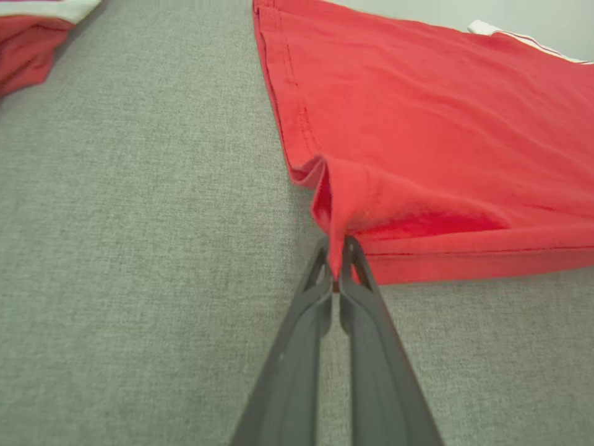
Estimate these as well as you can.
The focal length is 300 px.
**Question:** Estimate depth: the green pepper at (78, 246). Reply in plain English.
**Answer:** The camera can't see the green pepper from here.

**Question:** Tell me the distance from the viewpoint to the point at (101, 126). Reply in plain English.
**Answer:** Maybe 0.164 m.

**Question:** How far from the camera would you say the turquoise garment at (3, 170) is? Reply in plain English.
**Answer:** I can't see the turquoise garment here.

